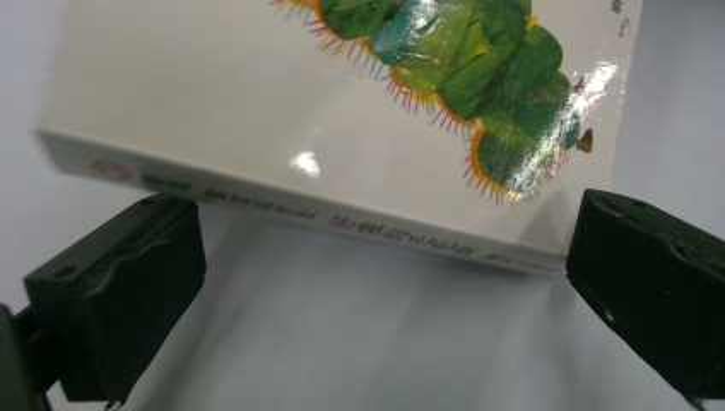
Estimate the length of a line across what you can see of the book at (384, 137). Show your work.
Actual size ≈ 11.8 cm
Opposite edges: (41, 137), (614, 137)
Size in the image = 614 - 41 = 573 px
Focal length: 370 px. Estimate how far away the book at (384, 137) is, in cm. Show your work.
Distance = focal length * actual size / size in the image = 370 * 11.8 / 573 = 7.6 cm
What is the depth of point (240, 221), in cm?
10.8
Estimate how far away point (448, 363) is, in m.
0.097
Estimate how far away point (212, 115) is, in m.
0.067
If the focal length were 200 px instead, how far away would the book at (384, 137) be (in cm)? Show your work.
Distance = focal length * actual size / size in the image = 200 * 11.8 / 573 = 4.1 cm
